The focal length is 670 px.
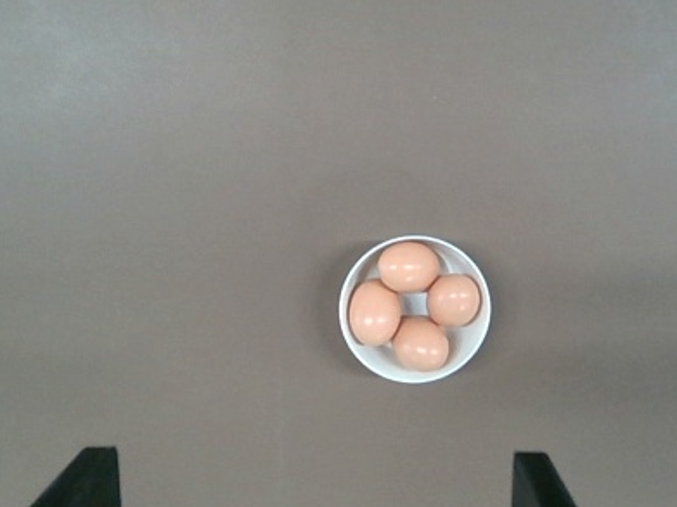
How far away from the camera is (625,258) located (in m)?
0.564

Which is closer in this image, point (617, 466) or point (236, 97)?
point (236, 97)

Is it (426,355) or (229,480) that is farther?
(229,480)

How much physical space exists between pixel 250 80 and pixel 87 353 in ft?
0.910

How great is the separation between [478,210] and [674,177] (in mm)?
167

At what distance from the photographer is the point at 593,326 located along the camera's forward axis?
0.577 m

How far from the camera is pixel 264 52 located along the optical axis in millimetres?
541

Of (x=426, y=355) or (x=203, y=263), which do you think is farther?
(x=203, y=263)

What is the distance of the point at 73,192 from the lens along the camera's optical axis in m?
0.570

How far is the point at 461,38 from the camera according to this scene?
1.747 feet

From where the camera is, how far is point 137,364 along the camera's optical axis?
59.8cm

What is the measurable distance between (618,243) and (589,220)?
0.107 feet

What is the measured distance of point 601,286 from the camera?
569 mm

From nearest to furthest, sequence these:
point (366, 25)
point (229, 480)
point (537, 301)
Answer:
point (366, 25) < point (537, 301) < point (229, 480)

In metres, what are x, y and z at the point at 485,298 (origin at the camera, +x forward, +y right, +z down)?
(0.543, 0.120, 0.036)

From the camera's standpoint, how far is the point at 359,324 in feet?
1.778

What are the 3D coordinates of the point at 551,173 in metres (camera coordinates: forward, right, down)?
(0.552, 0.178, -0.067)

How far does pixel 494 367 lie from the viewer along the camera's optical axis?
587 mm

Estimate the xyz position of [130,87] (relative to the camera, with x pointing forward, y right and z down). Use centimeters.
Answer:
(55.1, -17.0, -13.7)

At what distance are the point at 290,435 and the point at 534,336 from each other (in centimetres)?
23.2

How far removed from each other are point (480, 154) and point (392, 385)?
0.702 feet

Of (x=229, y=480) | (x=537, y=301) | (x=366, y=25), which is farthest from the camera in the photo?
(x=229, y=480)

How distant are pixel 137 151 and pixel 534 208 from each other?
33.5 centimetres
